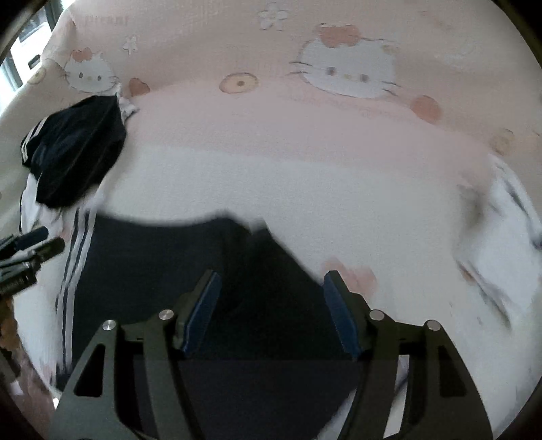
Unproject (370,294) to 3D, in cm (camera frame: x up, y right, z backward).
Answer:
(-5.8, 8.4, -15.4)

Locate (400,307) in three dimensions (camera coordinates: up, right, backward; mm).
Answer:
(-71, 114, -146)

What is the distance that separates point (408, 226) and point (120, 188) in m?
0.344

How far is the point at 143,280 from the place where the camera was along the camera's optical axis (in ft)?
0.540

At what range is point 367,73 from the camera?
0.288 m

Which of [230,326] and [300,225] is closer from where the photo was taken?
[230,326]

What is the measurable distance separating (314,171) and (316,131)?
0.234 ft

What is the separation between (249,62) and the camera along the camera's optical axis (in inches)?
12.34

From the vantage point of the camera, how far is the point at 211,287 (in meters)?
0.104

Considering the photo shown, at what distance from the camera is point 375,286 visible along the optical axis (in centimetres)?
15.7

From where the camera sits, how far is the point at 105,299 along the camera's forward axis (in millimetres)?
154

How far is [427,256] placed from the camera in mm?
165

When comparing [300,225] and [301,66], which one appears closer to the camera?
[300,225]

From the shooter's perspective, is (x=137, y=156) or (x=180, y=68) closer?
(x=137, y=156)

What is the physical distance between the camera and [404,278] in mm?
158

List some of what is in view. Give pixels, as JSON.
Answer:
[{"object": "white garment", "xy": [508, 237]}, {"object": "bright window", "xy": [19, 50]}]

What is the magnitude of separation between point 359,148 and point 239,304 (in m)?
0.221

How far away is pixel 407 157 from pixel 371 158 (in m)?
0.063
